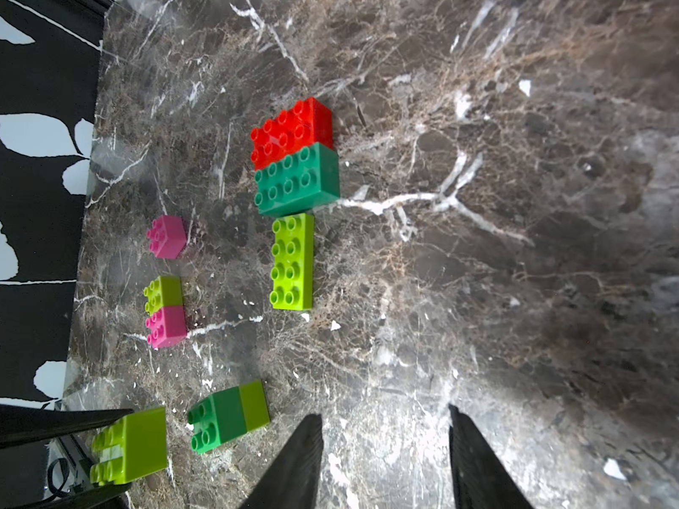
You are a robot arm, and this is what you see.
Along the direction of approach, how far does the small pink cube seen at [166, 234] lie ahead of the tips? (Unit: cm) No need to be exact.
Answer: Something like 21 centimeters.
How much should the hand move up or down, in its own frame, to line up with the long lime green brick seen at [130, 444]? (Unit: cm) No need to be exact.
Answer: It's 6 centimeters down in the gripper's frame.
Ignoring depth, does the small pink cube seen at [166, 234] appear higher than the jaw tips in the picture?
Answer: Yes.
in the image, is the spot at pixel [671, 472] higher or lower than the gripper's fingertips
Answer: In the image, the spot at pixel [671, 472] appears lower than the gripper's fingertips.
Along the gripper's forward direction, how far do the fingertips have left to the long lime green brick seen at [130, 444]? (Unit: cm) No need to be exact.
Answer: 3 centimeters along the approach axis.
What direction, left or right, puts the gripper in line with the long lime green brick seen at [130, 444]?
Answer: Left, as far as I can tell.
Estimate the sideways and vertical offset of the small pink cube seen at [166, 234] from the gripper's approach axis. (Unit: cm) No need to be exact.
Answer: Move 23 centimeters left and 2 centimeters down.
